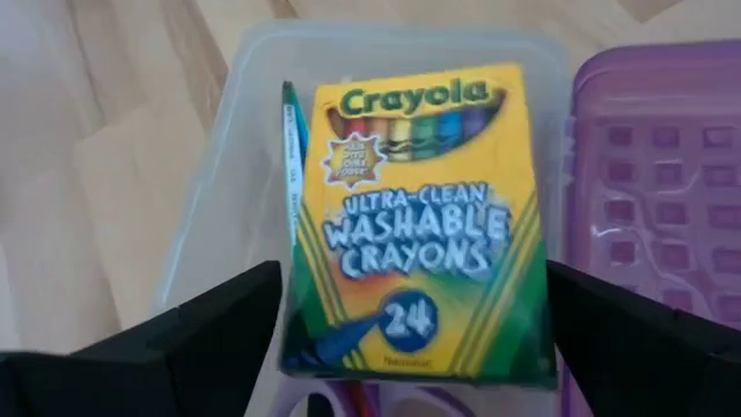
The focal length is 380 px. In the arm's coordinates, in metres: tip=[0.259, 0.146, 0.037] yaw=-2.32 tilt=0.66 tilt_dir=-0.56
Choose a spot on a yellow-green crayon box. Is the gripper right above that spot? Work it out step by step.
Yellow-green crayon box: at (418, 306)
Going straight down, the gripper lands at: (408, 273)
Error right in the picture ~ 0.003 m
Error up in the picture ~ -0.009 m
Picture right, in the arm's axes = (cos(yaw), sin(yaw)) = (cos(-2.32), sin(-2.32)) = (-0.681, -0.732)
Picture up, in the arm's axes = (-sin(yaw), cos(yaw)) = (0.732, -0.681)
Move = error right * picture right + error up * picture up = 0.003 * (-0.681, -0.732) + (-0.009) * (0.732, -0.681) = (-0.009, 0.004) m
Goal = tip + move = (0.259, 0.146) + (-0.009, 0.004) = (0.250, 0.150) m
Distance to move = sqrt((-0.009)**2 + 0.004**2) = 0.010 m
Lined up (within 0.02 m)? 0.010 < 0.02, so yes
